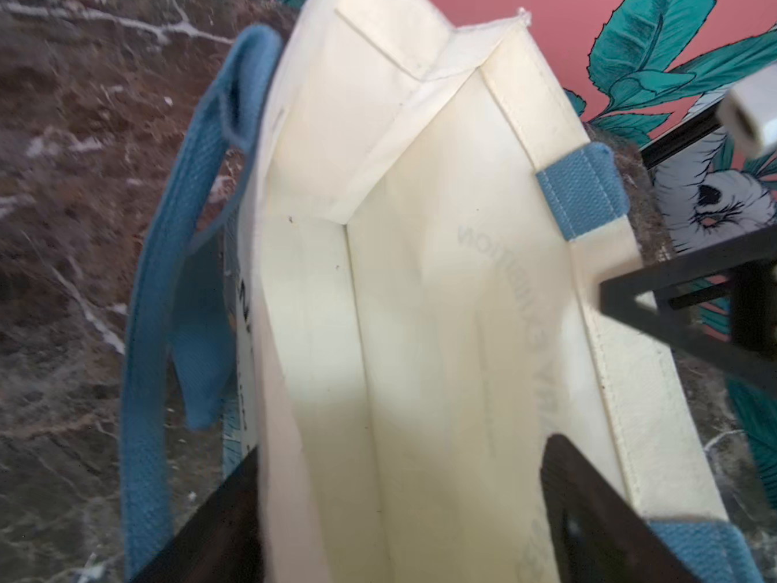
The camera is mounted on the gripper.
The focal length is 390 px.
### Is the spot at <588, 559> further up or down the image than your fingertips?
Down.

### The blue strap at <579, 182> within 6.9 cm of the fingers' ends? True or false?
False.

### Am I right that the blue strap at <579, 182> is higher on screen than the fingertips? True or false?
True.

